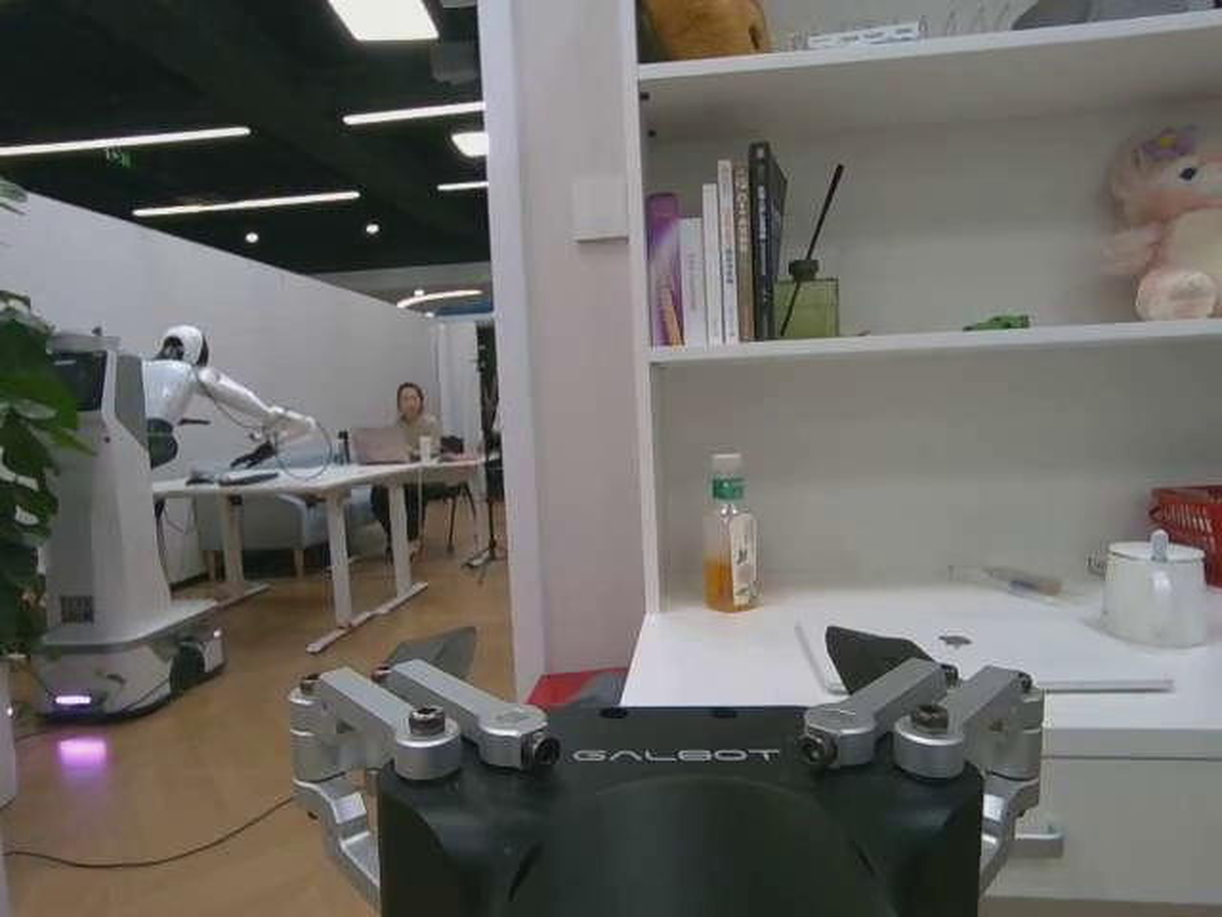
Would the small bottle seen at <732, 591> make it through a 5 inches-wide passage? Answer yes or no.
yes
For this image, determine the depth of the white mug seen at <1156, 606>. I need it in inches. Round it. Digits only.
30
Give me the depth of the small bottle seen at <732, 591>. I need it in inches. Round it. Digits only.
38
How big is the small bottle seen at <732, 591> along its longest side? I need it in inches. Round it. Digits only.
8
Find the distance between the small bottle seen at <732, 591> and the white mug seen at <1156, 606>. I need it in inches. Round it. Digits only.
18
